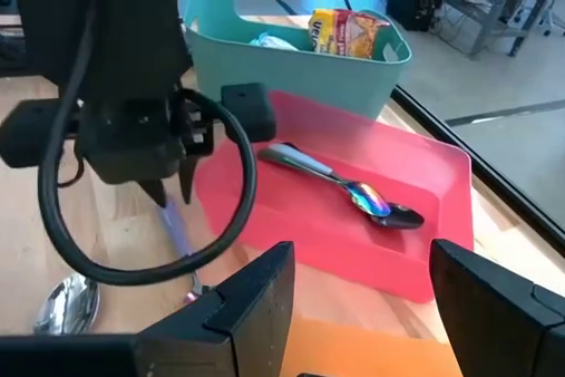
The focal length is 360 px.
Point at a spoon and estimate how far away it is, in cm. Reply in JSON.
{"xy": [390, 215], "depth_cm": 39.0}
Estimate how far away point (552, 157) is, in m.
2.286
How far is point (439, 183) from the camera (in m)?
0.440
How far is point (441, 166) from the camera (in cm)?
42.7
